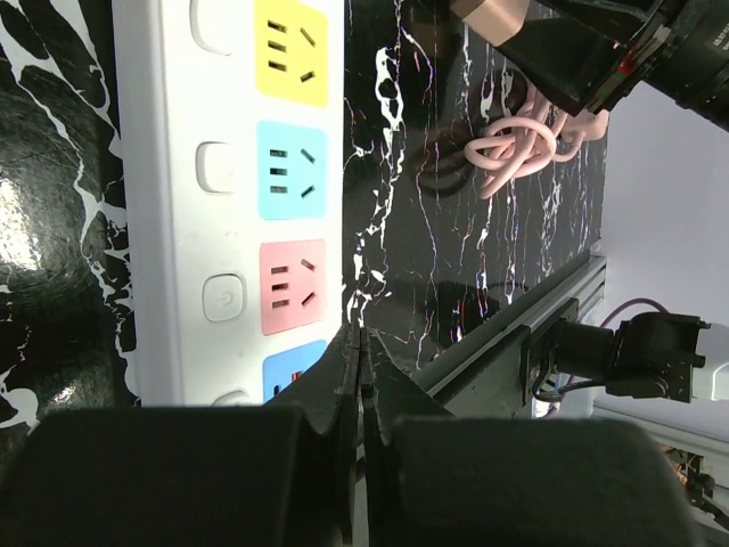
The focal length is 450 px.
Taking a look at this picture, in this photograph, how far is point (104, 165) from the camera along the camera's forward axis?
140mm

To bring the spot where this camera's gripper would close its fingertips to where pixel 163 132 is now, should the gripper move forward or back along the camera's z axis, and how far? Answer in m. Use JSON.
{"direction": "back", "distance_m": 0.024}

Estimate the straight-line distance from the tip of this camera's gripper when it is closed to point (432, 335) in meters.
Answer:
0.18

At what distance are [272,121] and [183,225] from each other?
0.05 m

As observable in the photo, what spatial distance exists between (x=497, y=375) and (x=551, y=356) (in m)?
0.12

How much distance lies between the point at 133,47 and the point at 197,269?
0.07 metres

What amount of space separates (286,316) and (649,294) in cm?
77.6

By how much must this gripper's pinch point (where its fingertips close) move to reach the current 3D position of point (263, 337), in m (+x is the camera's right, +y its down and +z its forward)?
(-0.035, 0.002, 0.012)

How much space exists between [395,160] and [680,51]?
17.8cm

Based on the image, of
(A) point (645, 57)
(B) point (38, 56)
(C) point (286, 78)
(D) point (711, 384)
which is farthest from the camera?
(D) point (711, 384)

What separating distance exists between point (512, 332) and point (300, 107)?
36.8 cm

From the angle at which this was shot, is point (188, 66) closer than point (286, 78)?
Yes

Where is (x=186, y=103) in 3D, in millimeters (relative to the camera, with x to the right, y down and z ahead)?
(-52, -51, 128)

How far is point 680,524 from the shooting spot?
30mm

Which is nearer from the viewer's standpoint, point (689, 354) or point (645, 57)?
point (645, 57)

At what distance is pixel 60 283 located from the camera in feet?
0.44

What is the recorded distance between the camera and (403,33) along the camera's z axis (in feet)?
0.83

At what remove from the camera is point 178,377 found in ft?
0.45

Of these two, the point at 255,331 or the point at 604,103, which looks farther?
the point at 604,103

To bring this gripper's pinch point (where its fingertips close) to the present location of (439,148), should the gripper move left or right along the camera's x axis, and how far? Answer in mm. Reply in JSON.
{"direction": "right", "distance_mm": 51}

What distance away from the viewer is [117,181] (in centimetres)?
14.4

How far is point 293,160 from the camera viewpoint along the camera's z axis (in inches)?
6.36

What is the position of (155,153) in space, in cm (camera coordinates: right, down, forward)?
(-6.0, -3.6, 12.6)

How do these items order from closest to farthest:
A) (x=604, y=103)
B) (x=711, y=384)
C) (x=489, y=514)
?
(x=489, y=514) < (x=604, y=103) < (x=711, y=384)

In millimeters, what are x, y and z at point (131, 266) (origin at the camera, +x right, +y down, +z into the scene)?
(-77, -4, 146)

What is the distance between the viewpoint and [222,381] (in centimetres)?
14.9

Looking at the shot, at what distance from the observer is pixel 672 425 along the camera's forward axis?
0.73m
